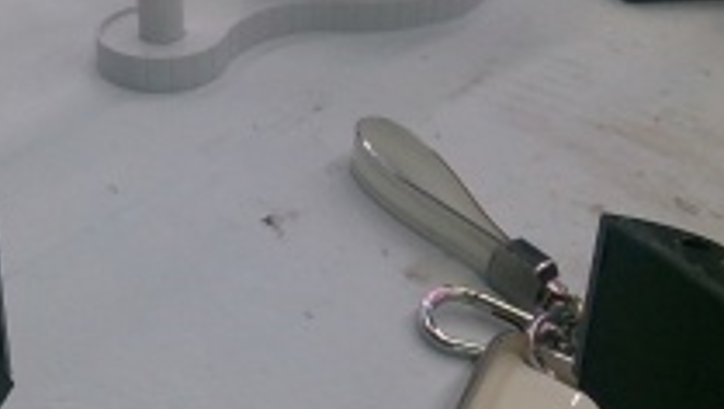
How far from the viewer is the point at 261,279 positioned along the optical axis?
0.232 metres

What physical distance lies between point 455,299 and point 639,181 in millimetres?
101

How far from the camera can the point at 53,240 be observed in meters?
0.233

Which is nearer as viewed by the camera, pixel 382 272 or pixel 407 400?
pixel 407 400

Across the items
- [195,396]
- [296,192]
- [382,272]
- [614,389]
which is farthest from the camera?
[296,192]

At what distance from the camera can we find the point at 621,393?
10.4 cm

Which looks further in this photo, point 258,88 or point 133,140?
point 258,88

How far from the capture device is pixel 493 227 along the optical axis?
0.241 metres

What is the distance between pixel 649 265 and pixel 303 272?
0.148m

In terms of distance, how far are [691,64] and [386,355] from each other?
0.788 feet

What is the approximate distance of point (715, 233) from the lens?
0.908 ft

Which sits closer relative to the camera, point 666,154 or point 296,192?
point 296,192

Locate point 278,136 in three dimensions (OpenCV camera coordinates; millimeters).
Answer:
(-33, -26, 294)

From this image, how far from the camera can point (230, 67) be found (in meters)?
0.335

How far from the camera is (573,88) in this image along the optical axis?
348 mm

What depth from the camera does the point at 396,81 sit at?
33.7cm

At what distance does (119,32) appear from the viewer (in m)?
0.322

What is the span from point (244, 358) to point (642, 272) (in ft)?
0.424

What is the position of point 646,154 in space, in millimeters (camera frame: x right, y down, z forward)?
(106, -18, 312)

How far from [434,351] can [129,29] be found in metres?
0.202

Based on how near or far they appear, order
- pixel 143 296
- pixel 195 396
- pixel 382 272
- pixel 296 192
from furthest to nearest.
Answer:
pixel 296 192, pixel 382 272, pixel 143 296, pixel 195 396

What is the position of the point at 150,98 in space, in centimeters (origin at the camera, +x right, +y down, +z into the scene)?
(-8.9, -4.4, 30.8)

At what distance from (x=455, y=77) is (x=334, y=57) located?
55 millimetres
